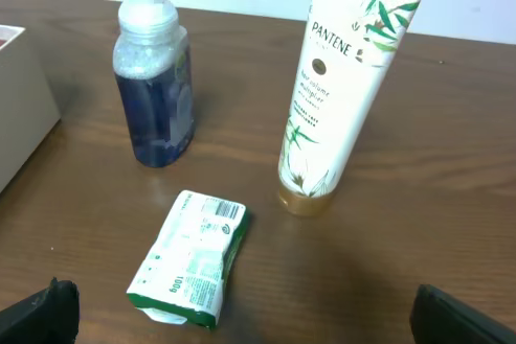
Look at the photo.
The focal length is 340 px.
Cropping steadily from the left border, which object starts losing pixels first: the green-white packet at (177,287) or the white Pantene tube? the green-white packet
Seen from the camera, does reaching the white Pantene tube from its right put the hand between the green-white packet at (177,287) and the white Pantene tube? no
